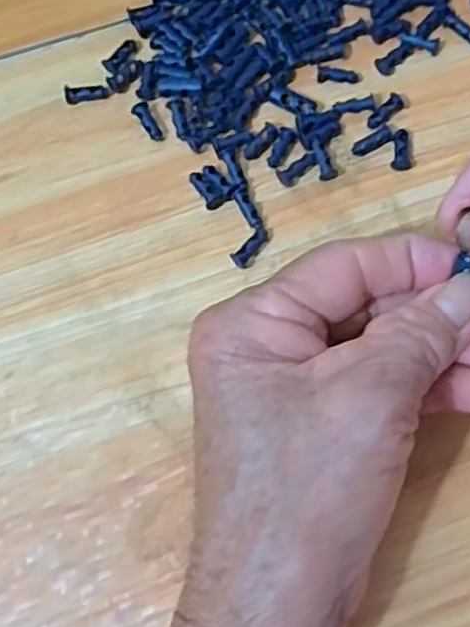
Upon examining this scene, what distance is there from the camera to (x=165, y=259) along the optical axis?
10.55 inches

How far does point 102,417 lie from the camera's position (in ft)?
0.851

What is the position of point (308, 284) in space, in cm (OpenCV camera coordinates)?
(2.1, -0.9, 20.1)

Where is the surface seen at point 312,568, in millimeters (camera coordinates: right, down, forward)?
(19, 59, 171)

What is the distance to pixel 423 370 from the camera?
0.189m

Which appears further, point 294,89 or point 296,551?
point 294,89

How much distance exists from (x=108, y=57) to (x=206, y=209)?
0.264 ft

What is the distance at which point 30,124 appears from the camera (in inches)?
11.38

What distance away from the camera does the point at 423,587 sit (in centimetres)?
22.9

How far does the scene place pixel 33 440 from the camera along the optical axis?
0.258 m

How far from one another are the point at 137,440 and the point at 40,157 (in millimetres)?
117

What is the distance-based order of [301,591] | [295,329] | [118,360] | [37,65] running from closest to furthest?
[301,591] < [295,329] < [118,360] < [37,65]

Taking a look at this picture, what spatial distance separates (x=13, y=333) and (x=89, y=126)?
0.086 m

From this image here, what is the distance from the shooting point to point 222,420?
18.8 cm

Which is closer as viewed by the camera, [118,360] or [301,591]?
[301,591]

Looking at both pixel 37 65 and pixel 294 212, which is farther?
pixel 37 65

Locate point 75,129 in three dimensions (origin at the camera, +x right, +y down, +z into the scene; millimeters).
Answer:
(-63, -74, 287)

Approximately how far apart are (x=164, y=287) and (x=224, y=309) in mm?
72

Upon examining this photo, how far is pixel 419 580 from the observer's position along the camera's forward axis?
9.06 inches

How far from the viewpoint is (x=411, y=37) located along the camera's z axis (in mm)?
276

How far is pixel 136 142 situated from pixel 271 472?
0.515 feet

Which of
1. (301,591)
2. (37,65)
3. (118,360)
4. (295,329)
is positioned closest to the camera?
(301,591)

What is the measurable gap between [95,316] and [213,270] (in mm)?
46
